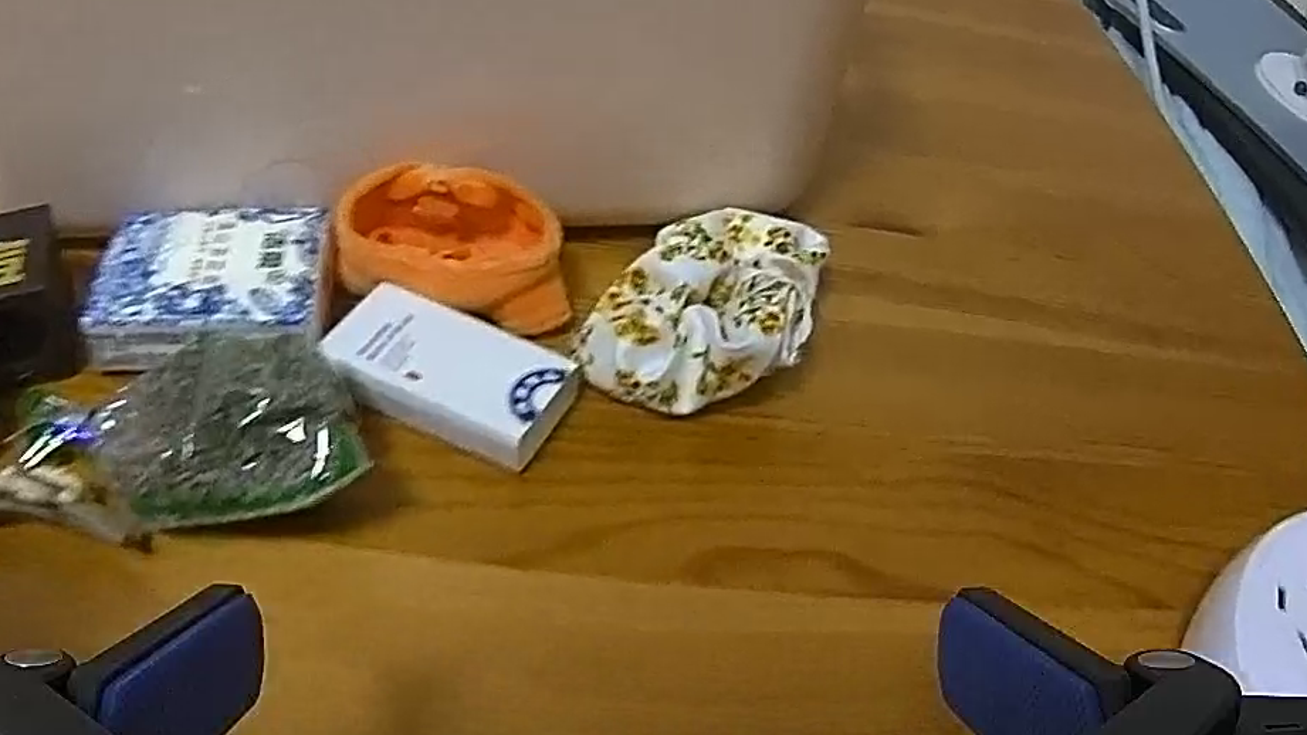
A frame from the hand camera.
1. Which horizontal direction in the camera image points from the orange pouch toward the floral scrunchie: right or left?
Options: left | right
right
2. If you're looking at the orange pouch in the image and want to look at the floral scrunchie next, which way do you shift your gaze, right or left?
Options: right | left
right
